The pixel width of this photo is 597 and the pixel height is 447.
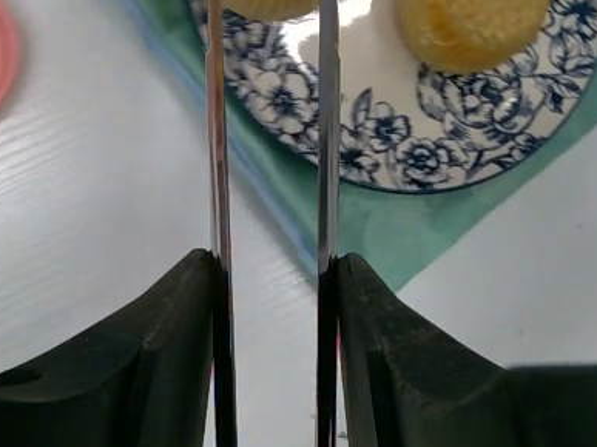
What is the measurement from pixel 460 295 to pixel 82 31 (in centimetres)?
21.6

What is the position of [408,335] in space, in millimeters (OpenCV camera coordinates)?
(16, 17, 91)

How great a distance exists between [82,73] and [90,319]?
10.3cm

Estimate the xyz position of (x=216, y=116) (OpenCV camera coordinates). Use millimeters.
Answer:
(-34, -45, 252)

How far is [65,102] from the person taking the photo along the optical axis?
0.246 m

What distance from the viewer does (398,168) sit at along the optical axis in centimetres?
27.3

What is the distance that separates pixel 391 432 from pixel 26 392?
0.039 meters

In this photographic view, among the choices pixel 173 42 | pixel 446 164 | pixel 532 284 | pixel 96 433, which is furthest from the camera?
pixel 532 284

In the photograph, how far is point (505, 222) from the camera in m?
0.312

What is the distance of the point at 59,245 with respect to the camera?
0.251 metres

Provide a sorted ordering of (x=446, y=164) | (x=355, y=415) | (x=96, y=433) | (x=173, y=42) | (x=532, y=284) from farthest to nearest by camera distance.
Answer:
(x=532, y=284)
(x=446, y=164)
(x=173, y=42)
(x=355, y=415)
(x=96, y=433)

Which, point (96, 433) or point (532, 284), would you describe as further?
point (532, 284)

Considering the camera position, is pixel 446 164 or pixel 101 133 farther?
pixel 446 164

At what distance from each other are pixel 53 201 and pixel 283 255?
0.332 feet

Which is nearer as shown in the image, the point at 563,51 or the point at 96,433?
the point at 96,433

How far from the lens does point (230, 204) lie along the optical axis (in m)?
0.269

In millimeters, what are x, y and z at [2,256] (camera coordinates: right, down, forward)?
(-120, 13, 245)

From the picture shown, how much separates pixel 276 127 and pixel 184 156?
4.4 centimetres

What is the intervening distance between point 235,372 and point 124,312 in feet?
0.561

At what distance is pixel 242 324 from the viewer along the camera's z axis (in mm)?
276

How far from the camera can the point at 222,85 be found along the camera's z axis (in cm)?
24.4

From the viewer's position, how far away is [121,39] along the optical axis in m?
0.250

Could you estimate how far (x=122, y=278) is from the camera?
0.850 ft
